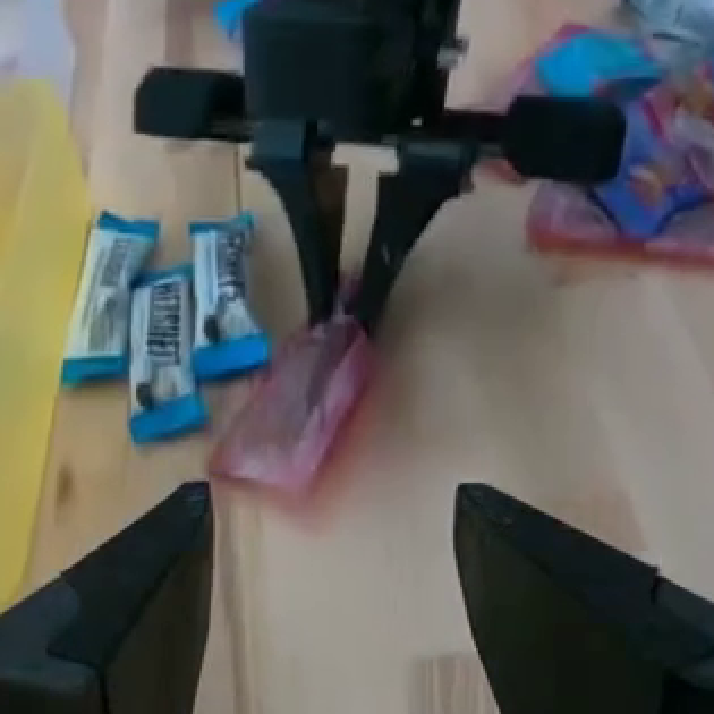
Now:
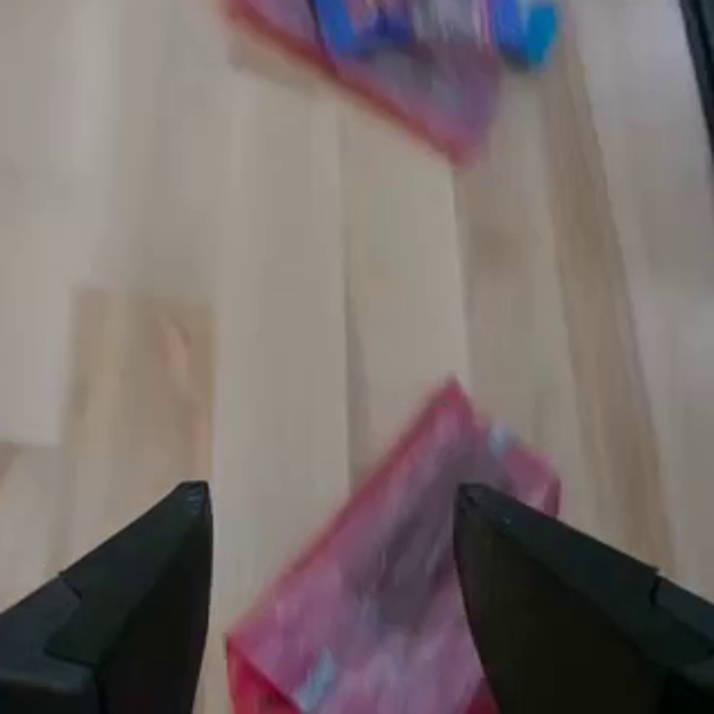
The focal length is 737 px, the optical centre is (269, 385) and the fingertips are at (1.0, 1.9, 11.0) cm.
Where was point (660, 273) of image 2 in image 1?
out of view
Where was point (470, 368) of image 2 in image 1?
out of view
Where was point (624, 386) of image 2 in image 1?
out of view
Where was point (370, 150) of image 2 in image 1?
[708, 305]
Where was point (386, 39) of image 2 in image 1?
[684, 207]
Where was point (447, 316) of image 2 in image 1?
out of view
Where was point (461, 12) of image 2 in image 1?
out of view
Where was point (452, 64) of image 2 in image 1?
out of view
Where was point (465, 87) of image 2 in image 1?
out of view
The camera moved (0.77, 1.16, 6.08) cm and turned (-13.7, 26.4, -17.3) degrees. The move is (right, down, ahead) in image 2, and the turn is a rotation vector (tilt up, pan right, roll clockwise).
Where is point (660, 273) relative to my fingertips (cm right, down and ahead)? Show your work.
In image 1: out of view, so can't triangulate
Estimated depth ≈ 29.9 cm
Right of the camera = (x − centre x) × depth ÷ focal length = (660 − 269) × 29.9 ÷ 737 = 15.9 cm
Down from the camera = (y − centre y) × depth ÷ focal length = (273 − 385) × 29.9 ÷ 737 = -4.5 cm
From the fingertips = (right, down, depth) − fingertips = (15.9, -4.5, 29.9) − (1.0, 1.9, 11.0) = (14.9, -6.4, 18.9) cm
Would the fingertips close on that exact spot? no
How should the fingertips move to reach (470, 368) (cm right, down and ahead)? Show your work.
In image 1: out of view, so can't triangulate
Estimated depth ≈ 25.4 cm
Right of the camera = (x − centre x) × depth ÷ focal length = (470 − 269) × 25.4 ÷ 737 = 6.9 cm
Down from the camera = (y − centre y) × depth ÷ focal length = (368 − 385) × 25.4 ÷ 737 = -0.6 cm
From the fingertips = (right, down, depth) − fingertips = (6.9, -0.6, 25.4) − (1.0, 1.9, 11.0) = (5.9, -2.5, 14.4) cm
Would the fingertips close on that exact spot? no
